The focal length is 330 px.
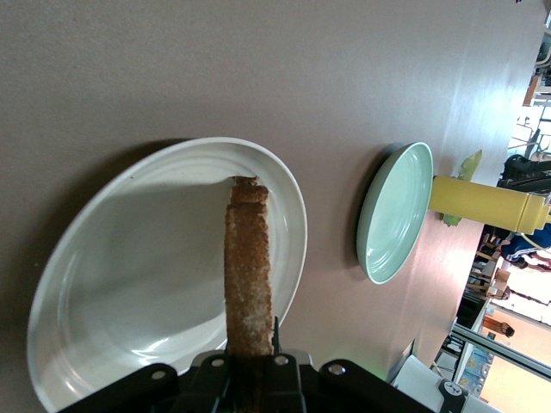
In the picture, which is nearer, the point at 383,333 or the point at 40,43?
the point at 40,43

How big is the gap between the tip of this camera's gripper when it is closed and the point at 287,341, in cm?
22.0

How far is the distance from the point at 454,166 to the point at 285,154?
55.0cm

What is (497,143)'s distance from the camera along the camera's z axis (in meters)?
1.002

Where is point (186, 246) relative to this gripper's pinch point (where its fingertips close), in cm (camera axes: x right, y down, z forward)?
(-4.9, -3.9, 5.2)

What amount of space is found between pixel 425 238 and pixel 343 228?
36.0cm

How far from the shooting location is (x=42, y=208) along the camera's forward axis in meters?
0.157

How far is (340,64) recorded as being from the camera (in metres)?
0.302

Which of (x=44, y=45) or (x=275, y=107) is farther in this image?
(x=275, y=107)

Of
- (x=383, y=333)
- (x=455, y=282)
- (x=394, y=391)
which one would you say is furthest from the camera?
(x=455, y=282)

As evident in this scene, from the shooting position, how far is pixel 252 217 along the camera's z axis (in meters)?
0.149

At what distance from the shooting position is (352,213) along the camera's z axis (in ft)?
1.315

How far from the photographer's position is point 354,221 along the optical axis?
40.9cm

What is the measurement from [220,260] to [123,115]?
118mm

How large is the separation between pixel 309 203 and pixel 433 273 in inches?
24.77

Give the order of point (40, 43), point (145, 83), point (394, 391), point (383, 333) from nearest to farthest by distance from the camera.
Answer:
point (394, 391) → point (40, 43) → point (145, 83) → point (383, 333)

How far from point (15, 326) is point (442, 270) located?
3.065 feet

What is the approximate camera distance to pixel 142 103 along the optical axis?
0.179m

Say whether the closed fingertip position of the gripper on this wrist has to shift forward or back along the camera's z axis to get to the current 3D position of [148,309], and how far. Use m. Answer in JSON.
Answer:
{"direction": "forward", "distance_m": 0.041}

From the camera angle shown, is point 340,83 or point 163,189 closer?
point 163,189

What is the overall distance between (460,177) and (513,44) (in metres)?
0.380

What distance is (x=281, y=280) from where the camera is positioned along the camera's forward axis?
29.0 centimetres

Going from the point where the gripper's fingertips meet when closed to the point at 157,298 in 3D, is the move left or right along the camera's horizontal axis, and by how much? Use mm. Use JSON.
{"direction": "left", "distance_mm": 66}

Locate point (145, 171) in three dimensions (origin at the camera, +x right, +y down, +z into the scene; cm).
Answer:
(-7.0, -2.0, 17.6)

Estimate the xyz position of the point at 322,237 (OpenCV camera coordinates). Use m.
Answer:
(0.048, 0.030, 0.361)

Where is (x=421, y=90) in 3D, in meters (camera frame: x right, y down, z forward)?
(0.196, -0.164, 0.454)

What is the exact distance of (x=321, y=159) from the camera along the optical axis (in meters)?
0.321
